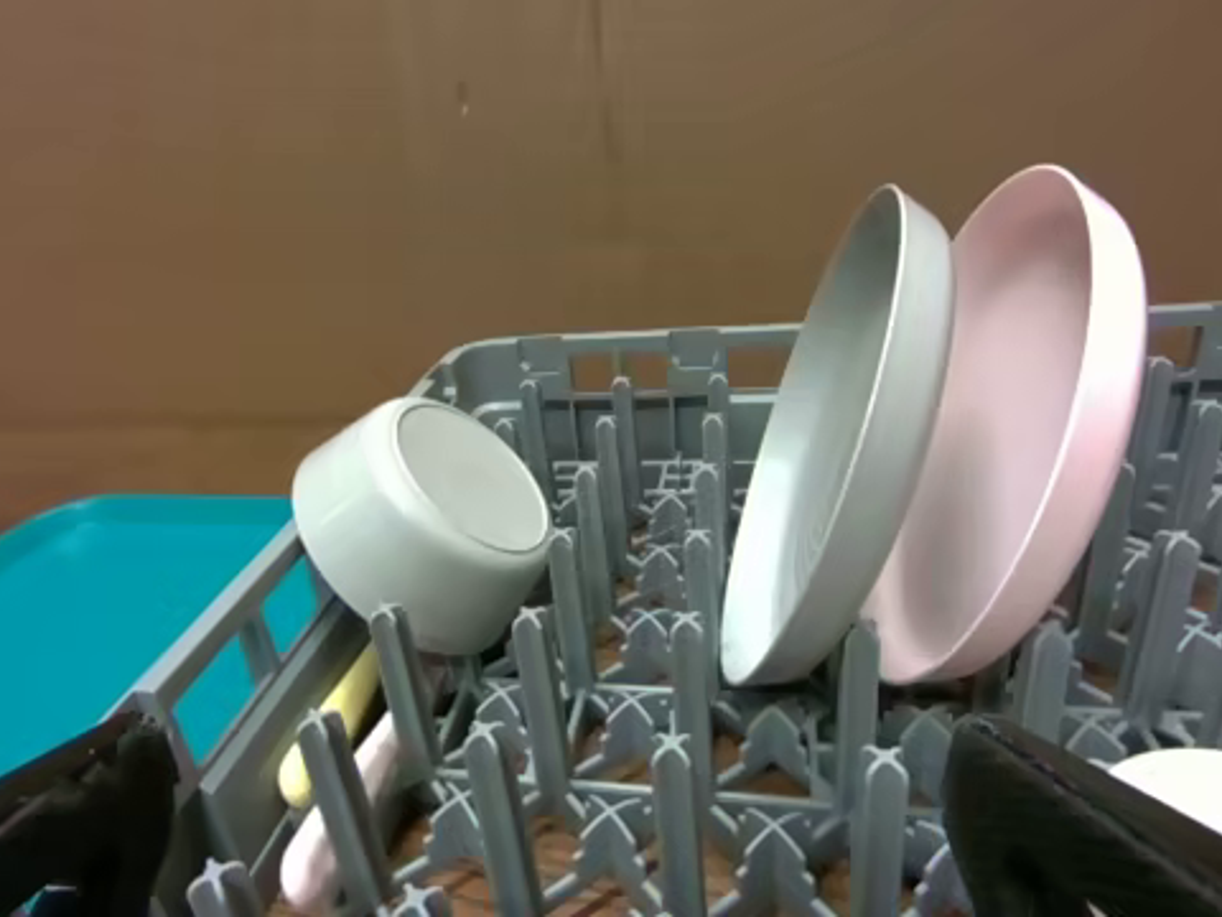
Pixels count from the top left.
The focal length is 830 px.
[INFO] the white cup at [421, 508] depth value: 31.5 centimetres
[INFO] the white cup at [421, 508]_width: 10.6 centimetres
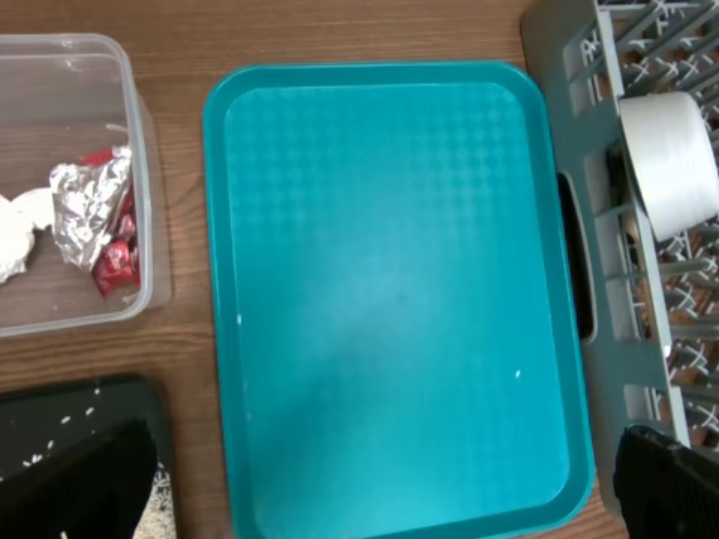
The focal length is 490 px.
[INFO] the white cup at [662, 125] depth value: 33.9 centimetres
